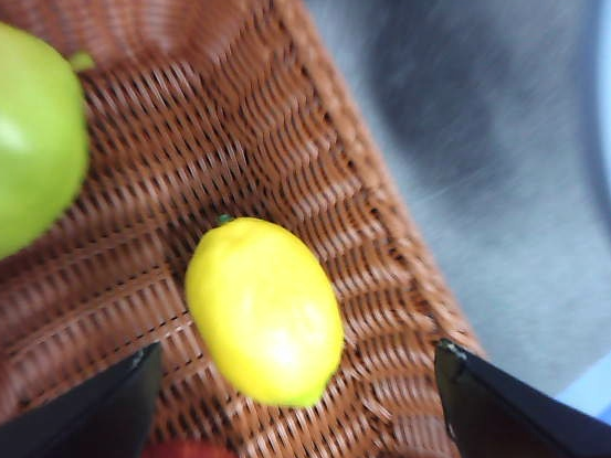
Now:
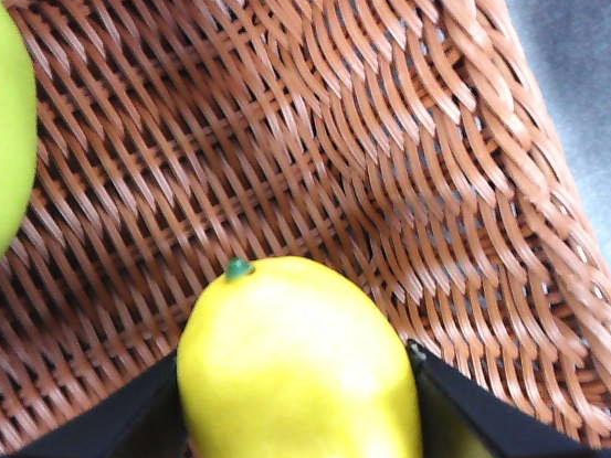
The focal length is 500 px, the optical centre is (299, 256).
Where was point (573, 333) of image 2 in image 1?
[403, 267]
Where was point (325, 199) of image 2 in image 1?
[256, 203]
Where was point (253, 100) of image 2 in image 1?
[208, 140]
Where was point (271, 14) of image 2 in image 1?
[219, 91]
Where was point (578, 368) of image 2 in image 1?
[409, 289]
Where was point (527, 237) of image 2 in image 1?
[371, 211]
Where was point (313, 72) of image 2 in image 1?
[246, 125]
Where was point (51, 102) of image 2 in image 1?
hidden
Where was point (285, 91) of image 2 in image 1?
[228, 135]
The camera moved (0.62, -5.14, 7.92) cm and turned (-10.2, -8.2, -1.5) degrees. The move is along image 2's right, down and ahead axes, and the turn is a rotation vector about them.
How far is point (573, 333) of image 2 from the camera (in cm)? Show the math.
In image 1: (403, 267)
Lens distortion: small
With the camera's turn undone = (403, 267) rotated by (10.2, 8.2, 1.5) degrees = (483, 180)
Parallax in y = 180 - 333 = -153 px
Pixels from centre = 180 - 256 = -76 px
Depth = (focal length * move down - pixels from centre * move ahead) / parallax = (500 * (-5.14) - (-76) * 7.92) / (-153) = (-2570 - (-601.92)) / (-153) = -1968.08 / (-153) = 12.9 cm
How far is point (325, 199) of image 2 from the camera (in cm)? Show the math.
In image 1: (256, 203)
Lens distortion: small
With the camera's turn undone = (256, 203) rotated by (10.2, 8.2, 1.5) degrees = (330, 110)
Parallax in y = 110 - 199 = -89 px
Pixels from centre = 110 - 256 = -146 px
Depth = (focal length * move down - pixels from centre * move ahead) / parallax = (500 * (-5.14) - (-146) * 7.92) / (-89) = (-2570 - (-1156.32)) / (-89) = -1413.68 / (-89) = 15.9 cm
